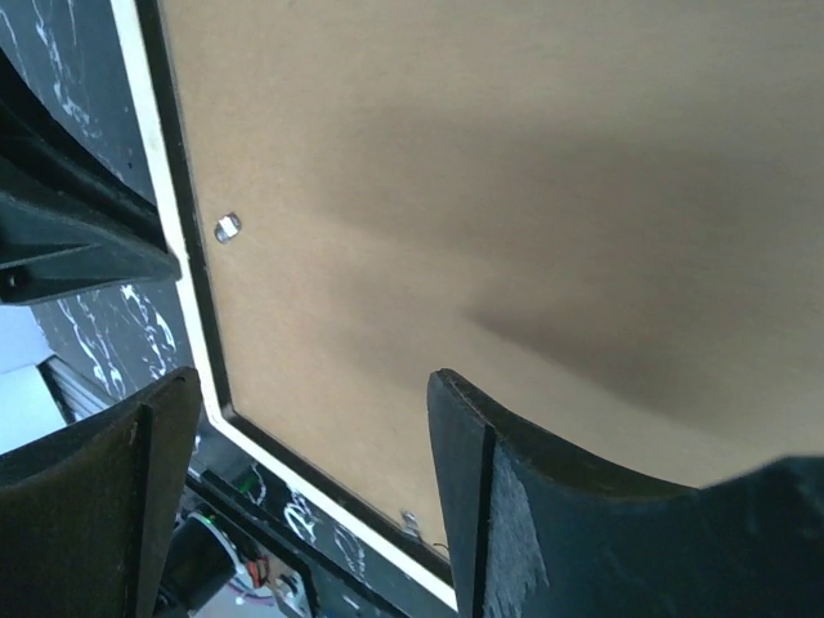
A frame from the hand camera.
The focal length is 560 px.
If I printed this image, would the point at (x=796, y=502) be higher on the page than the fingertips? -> No.
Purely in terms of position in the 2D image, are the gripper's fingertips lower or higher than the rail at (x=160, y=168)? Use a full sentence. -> In the 2D image, the gripper's fingertips appear lower than the rail at (x=160, y=168).
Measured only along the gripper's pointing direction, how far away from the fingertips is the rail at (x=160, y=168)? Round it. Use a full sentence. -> The approach-axis offset between the TCP and the rail at (x=160, y=168) is 11 centimeters.
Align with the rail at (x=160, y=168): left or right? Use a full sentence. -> In this image, the rail at (x=160, y=168) sits on the gripper's left.
